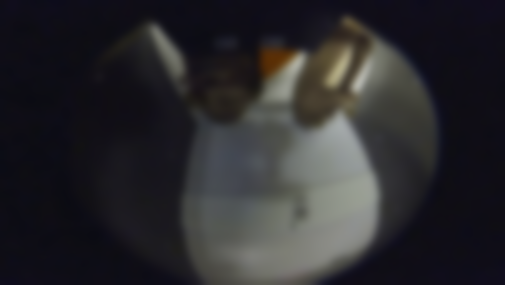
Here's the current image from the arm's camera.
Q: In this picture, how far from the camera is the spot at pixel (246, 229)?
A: 0.119 m
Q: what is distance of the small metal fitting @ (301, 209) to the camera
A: 0.129 m
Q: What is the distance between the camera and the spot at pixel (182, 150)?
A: 0.174 m
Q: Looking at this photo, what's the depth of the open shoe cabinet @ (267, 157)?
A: 0.184 m
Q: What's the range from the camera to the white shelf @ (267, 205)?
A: 0.139 m
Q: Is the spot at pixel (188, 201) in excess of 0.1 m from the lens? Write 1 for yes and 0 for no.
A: 1
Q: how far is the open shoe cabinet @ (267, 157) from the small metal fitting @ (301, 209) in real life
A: 0.097 m
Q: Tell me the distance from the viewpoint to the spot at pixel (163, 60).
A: 0.116 m
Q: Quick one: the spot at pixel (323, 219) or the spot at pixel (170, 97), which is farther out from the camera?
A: the spot at pixel (170, 97)
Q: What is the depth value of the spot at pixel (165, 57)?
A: 0.112 m
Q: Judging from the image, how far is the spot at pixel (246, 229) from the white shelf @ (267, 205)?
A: 0.045 m
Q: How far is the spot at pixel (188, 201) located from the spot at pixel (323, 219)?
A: 0.184 m
